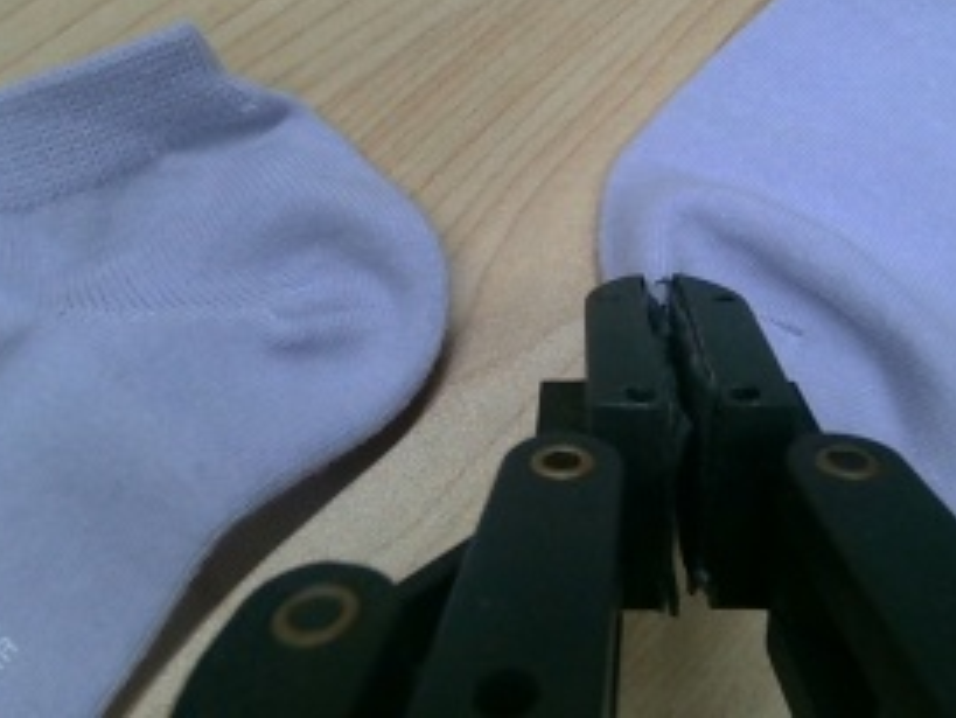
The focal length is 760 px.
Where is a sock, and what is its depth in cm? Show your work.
Position in the image: (141, 288)
Edge pixels: (140, 43), (140, 656)
Span in pixels = 656 - 43 = 613 px
True span ≈ 8.3 cm
Distance = focal length * true span / span in pixels = 760 * 8.3 / 613 = 10.3 cm
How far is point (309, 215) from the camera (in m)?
0.12
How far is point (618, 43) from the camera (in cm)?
13.4
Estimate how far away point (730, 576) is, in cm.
7.7
